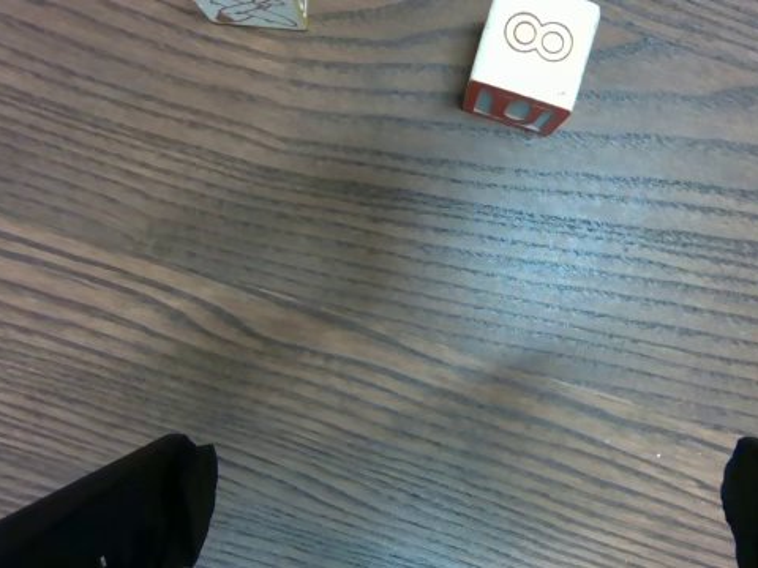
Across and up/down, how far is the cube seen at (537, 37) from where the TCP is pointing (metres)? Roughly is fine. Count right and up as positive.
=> [+0.02, +0.07]
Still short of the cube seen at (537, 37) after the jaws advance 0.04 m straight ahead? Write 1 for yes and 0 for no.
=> 1
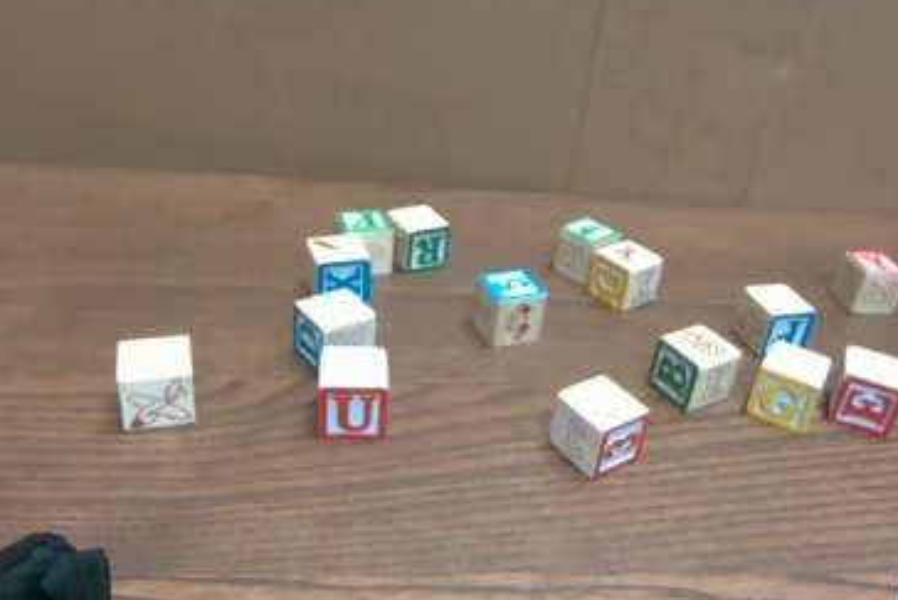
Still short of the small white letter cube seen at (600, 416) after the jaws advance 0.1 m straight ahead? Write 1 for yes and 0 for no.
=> 1
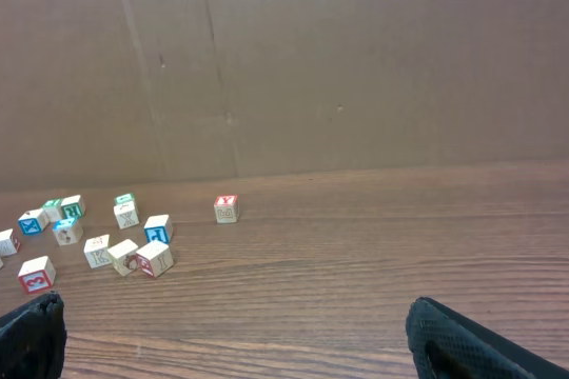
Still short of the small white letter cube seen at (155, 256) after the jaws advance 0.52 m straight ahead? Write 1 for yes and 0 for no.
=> 0
